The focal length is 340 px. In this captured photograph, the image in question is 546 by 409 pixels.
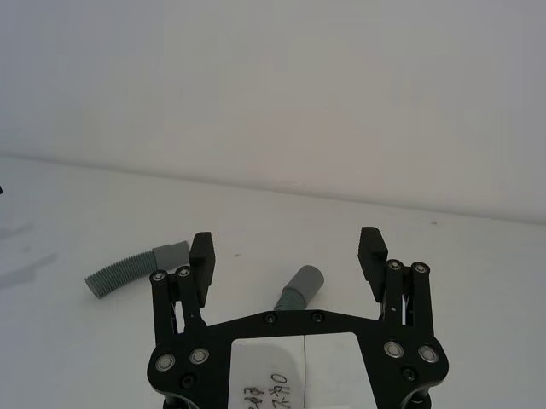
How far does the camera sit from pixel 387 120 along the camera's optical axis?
41.6cm

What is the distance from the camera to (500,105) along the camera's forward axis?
382mm

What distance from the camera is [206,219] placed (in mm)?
436

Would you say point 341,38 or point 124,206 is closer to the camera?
point 341,38

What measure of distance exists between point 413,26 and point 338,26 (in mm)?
79

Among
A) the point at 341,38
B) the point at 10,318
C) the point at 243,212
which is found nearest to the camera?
the point at 10,318

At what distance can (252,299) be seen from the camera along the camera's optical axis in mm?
333

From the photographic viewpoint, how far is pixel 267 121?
0.448 metres

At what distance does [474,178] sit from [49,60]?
0.598 metres

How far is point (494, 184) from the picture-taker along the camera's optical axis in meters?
0.435

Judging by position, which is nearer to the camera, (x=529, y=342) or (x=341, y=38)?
(x=529, y=342)

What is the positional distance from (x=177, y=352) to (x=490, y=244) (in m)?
0.432

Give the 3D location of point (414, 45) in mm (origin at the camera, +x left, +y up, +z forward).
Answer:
(-153, 175, 365)

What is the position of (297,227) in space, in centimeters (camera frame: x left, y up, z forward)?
(-2.9, -2.9, 43.1)

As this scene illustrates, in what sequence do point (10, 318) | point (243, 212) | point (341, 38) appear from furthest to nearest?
point (243, 212), point (341, 38), point (10, 318)

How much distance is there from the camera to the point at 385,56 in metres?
0.376

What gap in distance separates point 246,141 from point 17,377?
13.66 inches

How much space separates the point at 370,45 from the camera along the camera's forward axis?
37.3cm

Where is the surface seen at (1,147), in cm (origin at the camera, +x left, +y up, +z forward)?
(46.3, 9.6, 56.2)

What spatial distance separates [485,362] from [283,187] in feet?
1.041

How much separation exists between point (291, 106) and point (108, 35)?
252 mm

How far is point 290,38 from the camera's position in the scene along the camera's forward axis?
38.5cm

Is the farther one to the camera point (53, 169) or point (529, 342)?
point (53, 169)
